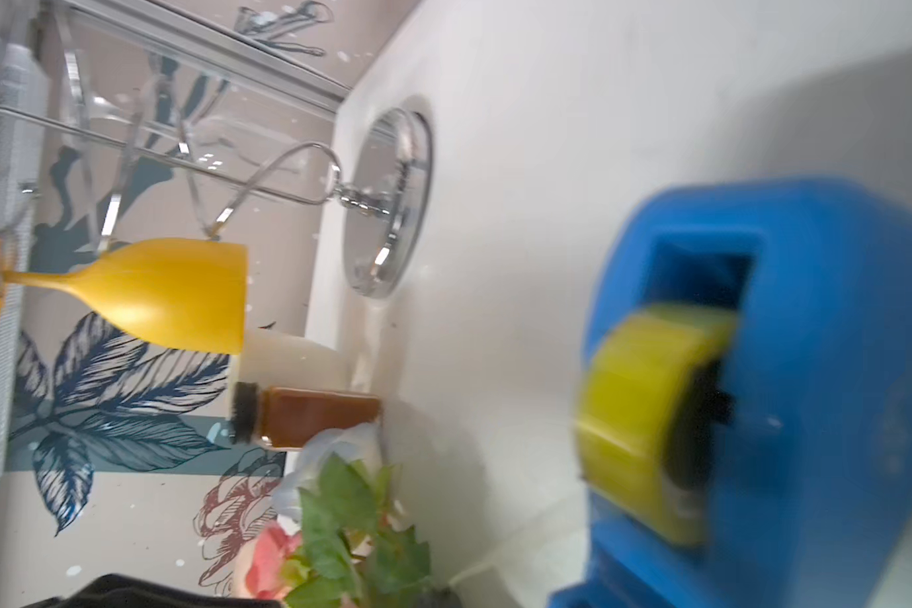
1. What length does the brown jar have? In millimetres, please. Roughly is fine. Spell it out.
eighty-seven millimetres
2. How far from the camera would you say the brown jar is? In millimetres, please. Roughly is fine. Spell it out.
three hundred sixteen millimetres
